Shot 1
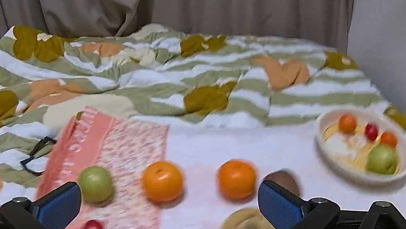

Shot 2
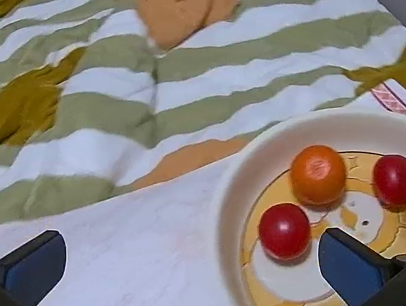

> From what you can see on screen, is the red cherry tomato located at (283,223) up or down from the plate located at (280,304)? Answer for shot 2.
up
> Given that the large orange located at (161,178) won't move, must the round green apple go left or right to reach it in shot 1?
right
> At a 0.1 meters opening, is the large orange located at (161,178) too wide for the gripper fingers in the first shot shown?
no
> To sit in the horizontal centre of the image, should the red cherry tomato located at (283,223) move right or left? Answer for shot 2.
left
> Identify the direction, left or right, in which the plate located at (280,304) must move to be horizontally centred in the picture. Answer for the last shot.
left
